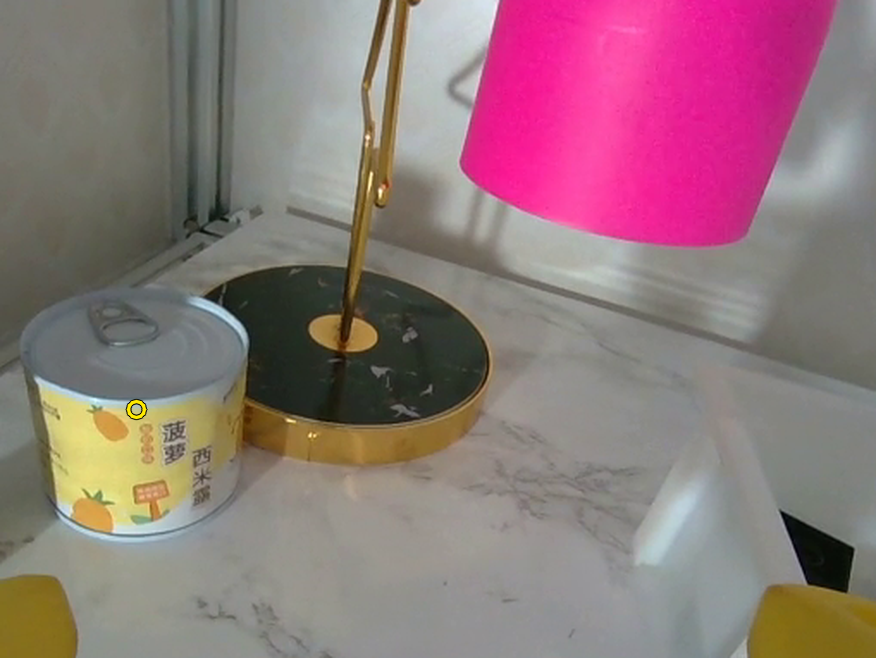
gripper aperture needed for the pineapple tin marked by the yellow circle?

6.9 centimetres

